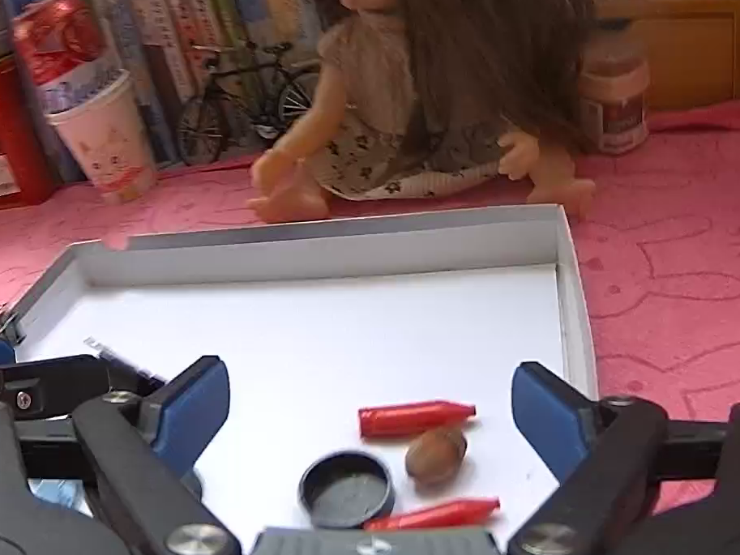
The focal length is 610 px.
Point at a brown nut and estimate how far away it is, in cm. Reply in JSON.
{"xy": [434, 457], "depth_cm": 19.9}
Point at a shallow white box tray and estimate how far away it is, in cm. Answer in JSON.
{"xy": [322, 318], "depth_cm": 29.8}
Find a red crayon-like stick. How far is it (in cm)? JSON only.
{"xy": [457, 512], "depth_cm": 18.0}
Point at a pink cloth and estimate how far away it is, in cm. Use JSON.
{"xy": [709, 311], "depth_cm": 24.3}
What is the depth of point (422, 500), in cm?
19.9
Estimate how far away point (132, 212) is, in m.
0.47
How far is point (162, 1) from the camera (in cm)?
47.6
